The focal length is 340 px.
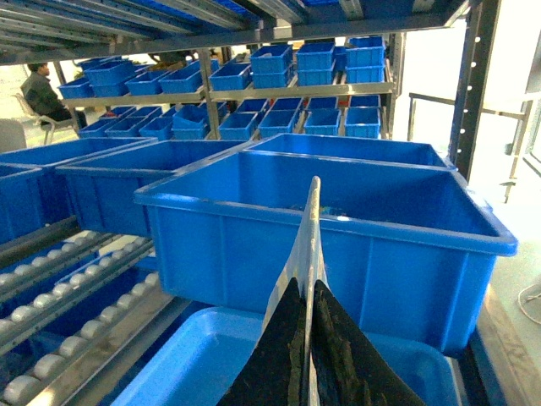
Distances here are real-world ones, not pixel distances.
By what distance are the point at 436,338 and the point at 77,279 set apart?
0.624 m

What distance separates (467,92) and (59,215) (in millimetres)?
1014

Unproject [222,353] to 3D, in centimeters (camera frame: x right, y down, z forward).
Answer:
(-7.3, 18.7, 44.0)

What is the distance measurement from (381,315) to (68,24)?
3.051 feet

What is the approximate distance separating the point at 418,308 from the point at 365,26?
0.728 metres

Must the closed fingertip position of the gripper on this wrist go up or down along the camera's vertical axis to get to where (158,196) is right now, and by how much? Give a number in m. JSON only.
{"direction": "up", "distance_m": 0.042}

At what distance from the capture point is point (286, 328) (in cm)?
7.4

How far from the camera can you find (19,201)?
748mm

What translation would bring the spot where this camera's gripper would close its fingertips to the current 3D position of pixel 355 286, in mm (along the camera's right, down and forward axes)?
(87, 72, 323)

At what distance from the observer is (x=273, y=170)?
0.782m

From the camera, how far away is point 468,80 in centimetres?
73.7

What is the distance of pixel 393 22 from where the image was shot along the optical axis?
2.720ft

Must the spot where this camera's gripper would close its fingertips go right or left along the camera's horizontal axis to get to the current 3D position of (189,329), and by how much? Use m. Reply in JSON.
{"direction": "left", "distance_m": 0.127}

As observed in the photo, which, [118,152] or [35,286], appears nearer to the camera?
[35,286]

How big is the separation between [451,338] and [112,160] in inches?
35.04

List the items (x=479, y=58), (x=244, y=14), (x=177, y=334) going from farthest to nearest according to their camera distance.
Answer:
1. (x=244, y=14)
2. (x=479, y=58)
3. (x=177, y=334)

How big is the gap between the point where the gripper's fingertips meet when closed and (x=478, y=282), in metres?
0.362

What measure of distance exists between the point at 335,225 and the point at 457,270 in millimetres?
146

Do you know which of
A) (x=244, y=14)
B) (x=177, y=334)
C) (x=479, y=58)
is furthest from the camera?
(x=244, y=14)

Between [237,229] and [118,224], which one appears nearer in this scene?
[237,229]

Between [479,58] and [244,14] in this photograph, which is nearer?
[479,58]

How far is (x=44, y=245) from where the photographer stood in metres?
0.786

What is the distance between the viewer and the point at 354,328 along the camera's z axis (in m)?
0.076

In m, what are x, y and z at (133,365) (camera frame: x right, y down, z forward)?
(-0.188, 0.200, 0.434)

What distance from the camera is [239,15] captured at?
0.866m

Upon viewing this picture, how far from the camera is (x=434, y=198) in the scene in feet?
2.286

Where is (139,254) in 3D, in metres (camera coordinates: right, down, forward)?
(-0.320, 0.101, 0.777)
